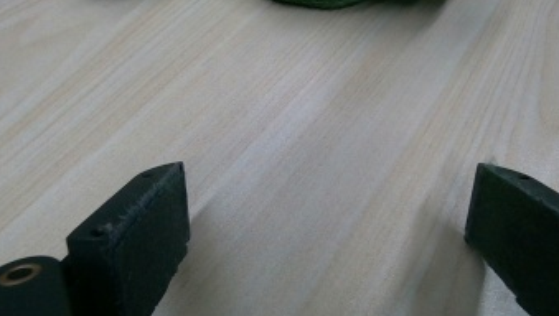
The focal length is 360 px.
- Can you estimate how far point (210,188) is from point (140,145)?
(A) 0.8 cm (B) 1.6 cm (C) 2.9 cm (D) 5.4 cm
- (C) 2.9 cm
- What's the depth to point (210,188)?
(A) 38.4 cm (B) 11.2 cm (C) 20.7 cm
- (B) 11.2 cm
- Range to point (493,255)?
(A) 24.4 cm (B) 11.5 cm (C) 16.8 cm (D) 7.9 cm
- (D) 7.9 cm
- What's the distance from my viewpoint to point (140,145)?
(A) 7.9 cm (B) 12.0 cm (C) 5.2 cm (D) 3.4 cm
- (B) 12.0 cm
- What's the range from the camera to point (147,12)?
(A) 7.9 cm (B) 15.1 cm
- (B) 15.1 cm
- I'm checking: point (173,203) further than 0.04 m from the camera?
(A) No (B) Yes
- (B) Yes
